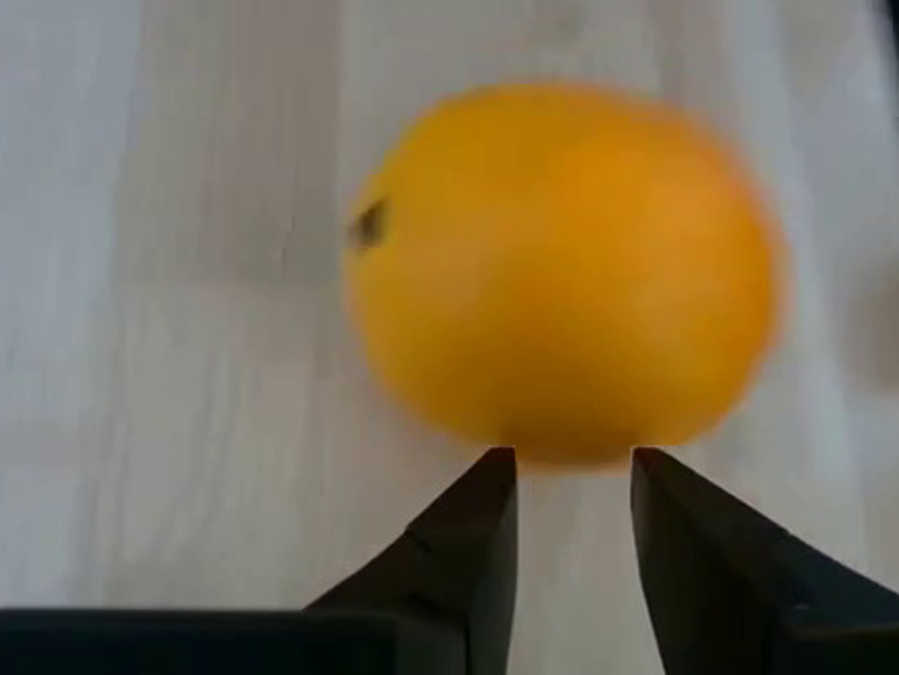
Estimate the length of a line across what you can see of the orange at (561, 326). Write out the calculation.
Real size ≈ 7.2 cm
Endpoints: (561, 85), (561, 462)
Size in the image = 462 − 85 = 377 px
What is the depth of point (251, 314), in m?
0.16
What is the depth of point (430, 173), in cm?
12.0
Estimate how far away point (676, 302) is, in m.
0.12
